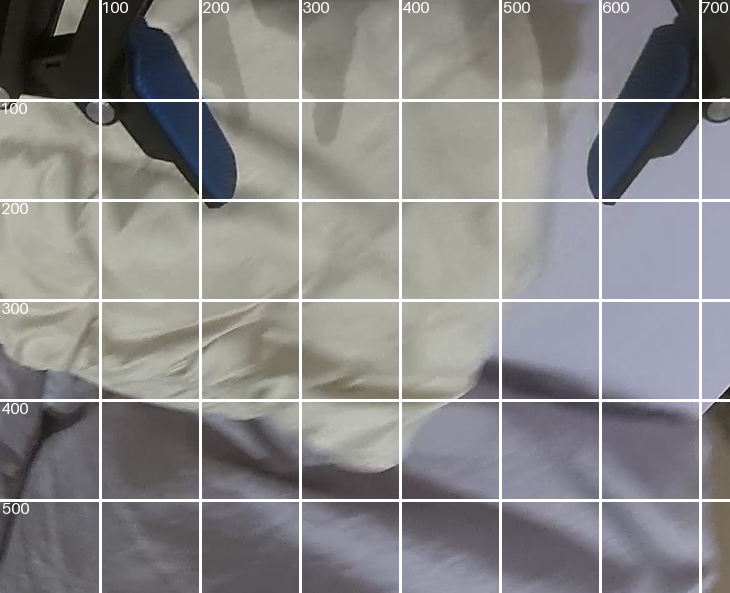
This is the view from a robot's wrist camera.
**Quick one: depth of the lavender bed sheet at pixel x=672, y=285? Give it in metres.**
0.236 m

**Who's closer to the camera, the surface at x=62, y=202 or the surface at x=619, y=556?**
the surface at x=62, y=202

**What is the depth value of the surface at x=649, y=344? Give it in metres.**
0.268 m

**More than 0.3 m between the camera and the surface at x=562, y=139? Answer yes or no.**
no

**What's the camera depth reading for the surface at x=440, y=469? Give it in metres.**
0.255 m

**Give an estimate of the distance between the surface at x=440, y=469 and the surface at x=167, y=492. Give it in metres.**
0.174 m

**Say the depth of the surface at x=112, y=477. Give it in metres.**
0.225 m

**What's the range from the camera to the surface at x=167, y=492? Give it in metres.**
0.224 m

